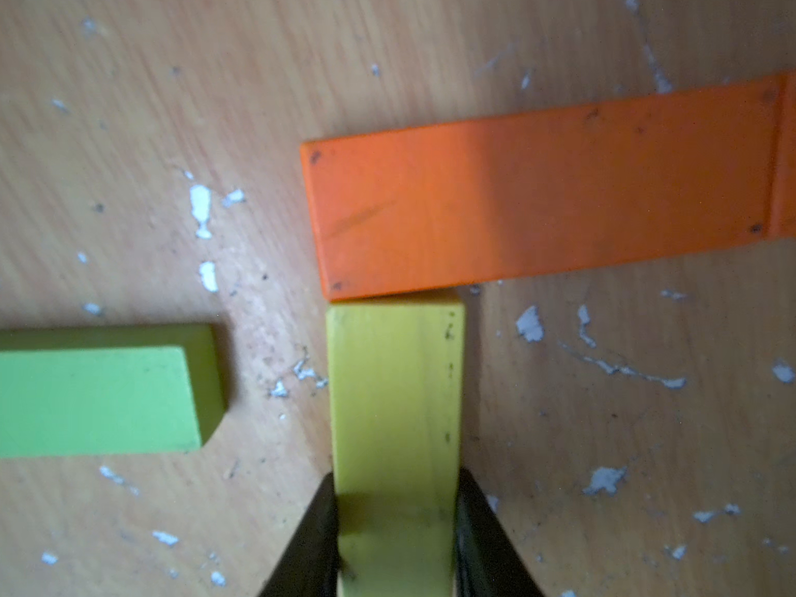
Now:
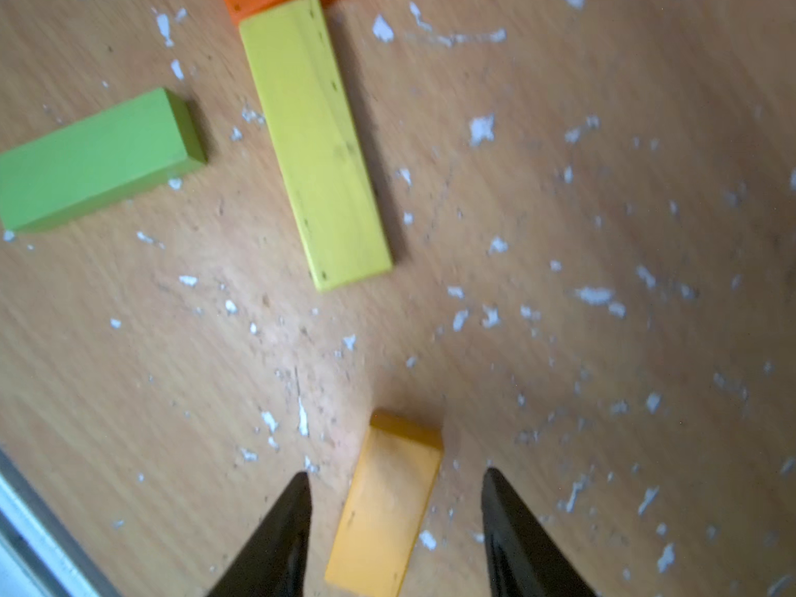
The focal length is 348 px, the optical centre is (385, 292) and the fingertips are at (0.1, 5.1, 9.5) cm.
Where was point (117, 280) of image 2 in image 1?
[60, 512]
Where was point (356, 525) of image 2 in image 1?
out of view
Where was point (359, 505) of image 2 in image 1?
out of view
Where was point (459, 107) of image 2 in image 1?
[589, 449]
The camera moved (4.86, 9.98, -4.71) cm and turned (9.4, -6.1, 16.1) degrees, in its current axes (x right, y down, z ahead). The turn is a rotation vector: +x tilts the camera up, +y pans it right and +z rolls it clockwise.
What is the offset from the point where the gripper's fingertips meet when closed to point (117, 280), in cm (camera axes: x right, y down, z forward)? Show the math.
Match in image 1: (60, 512)
Lens distortion: small
Corrected for the turn = (60, 512) rotated by (-9.4, 6.1, -16.1) degrees = (166, 664)
Disparity in y = 664 - 280 = 384 px
Pixels from centre = 664 - 292 = 372 px
Depth = (focal length * move down - pixels from centre * move ahead) / disparity = (348 * 9.98 - 372 * (-4.71)) / 384 = (3473.04 - (-1752.12)) / 384 = 5225.16 / 384 = 13.6 cm
Right of the camera = (x - centre x) * depth / focal length = (117 - 385) * 13.6 / 348 = -10.5 cm
Down from the camera = (y - centre y) * depth / focal length = (280 - 292) * 13.6 / 348 = -0.5 cm
From the fingertips = (right, down, depth) - fingertips = (-10.5, -0.5, 13.6) - (0.1, 5.1, 9.5) = (-10.6, -5.6, 4.1) cm
Between the fingers? no
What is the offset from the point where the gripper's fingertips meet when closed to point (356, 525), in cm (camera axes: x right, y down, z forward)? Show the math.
Match in image 1: out of view, so can't triangulate
Depth by eye ≈ 12.6 cm
Right of the camera ≈ -1.1 cm
Down from the camera ≈ 7.9 cm
From the fingertips = (right, down, depth) - fingertips = (-1.1, 7.9, 12.6) - (0.1, 5.1, 9.5) = (-1.2, 2.8, 3.1) cm
Between the fingers? no
